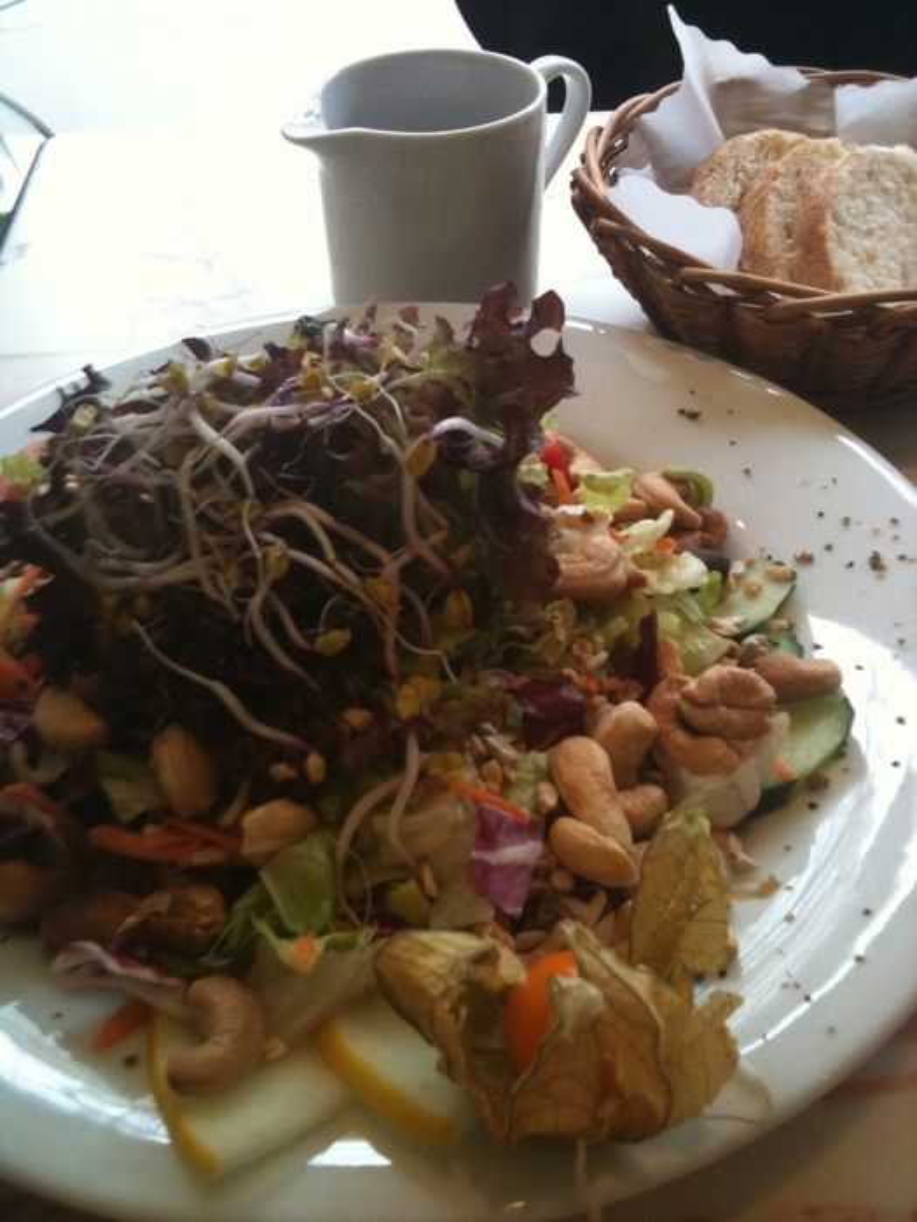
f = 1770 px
direct distance the shredded carrot at 165,842–the cashew nut at 219,1036 (cm) ... 6.3
the cucumber slice at 809,742 z distance from camera (cm) ... 47.2
distance the cucumber slice at 809,742 to the lemon slice at 243,1104 (cm) ... 17.7
the shredded carrot at 165,842 camera depth (cm) ... 45.2
